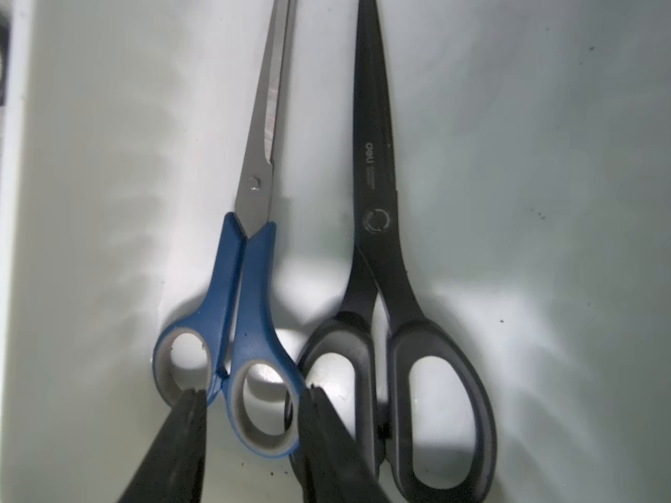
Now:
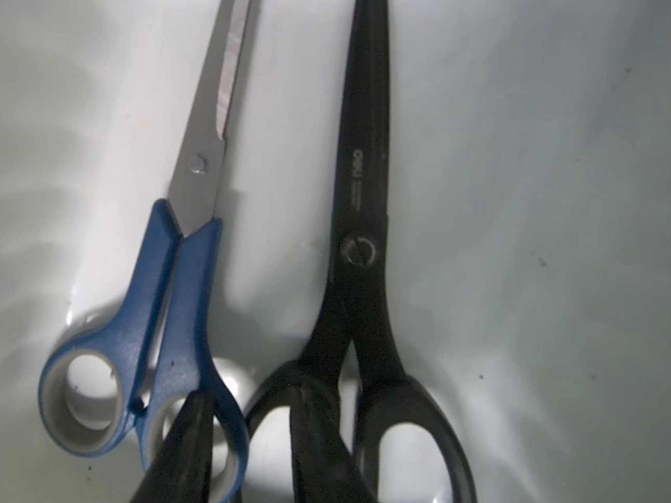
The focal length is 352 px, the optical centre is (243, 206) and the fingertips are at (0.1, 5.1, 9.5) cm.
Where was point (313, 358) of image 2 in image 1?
[347, 310]
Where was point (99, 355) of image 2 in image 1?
[193, 333]
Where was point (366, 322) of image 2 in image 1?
[386, 277]
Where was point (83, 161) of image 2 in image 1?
[168, 175]
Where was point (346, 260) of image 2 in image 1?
[367, 228]
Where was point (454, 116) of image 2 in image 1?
[444, 106]
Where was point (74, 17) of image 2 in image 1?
[157, 79]
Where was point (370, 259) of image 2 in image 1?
[386, 225]
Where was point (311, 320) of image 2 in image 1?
[345, 280]
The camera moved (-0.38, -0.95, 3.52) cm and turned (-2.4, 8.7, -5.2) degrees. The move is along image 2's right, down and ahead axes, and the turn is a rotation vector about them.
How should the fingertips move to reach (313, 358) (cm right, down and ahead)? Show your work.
Match in image 1: (347, 310)
Lens distortion: small
Without the rotation = (347, 310) rotated by (2.4, -8.7, 5.2) degrees = (282, 298)
Parallax in y = 298 - 358 = -60 px
Pixels from centre = 298 - 206 = 92 px
Depth = (focal length * move down - pixels from centre * move ahead) / parallax = (352 * (-0.95) - 92 * 3.52) / (-60) = (-334.4 - 323.84) / (-60) = -658.24 / (-60) = 11.0 cm
Right of the camera ≈ 2.2 cm
Down from the camera ≈ 4.4 cm
From the fingertips = (right, down, depth) - fingertips = (2.2, 4.4, 11.0) - (0.1, 5.1, 9.5) = (2.1, -0.7, 1.5) cm
If I closed now, would that point be between the fingertips? no
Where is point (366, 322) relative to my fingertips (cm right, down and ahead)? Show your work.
Match in image 1: (386, 277)
Lens distortion: small
Without the rotation = (386, 277) rotated by (2.4, -8.7, 5.2) degrees = (320, 268)
Parallax in y = 268 - 322 = -54 px
Pixels from centre = 268 - 206 = 62 px
Depth = (focal length * move down - pixels from centre * move ahead) / parallax = (352 * (-0.95) - 62 * 3.52) / (-54) = (-334.4 - 218.24) / (-54) = -552.64 / (-54) = 10.2 cm
Right of the camera ≈ 3.6 cm
Down from the camera ≈ 3.1 cm
From the fingertips = (right, down, depth) - fingertips = (3.6, 3.1, 10.2) - (0.1, 5.1, 9.5) = (3.5, -2.0, 0.7) cm
If I closed now, would that point be between the fingertips? maybe
